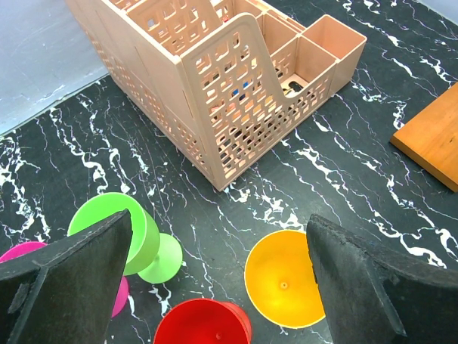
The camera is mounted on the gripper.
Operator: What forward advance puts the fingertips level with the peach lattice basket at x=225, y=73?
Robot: 17.7 cm.
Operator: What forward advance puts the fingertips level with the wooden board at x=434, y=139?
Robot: 25.7 cm.
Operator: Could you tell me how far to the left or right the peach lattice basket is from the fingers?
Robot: 0.5 cm to the right.
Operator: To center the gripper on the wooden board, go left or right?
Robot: Right.
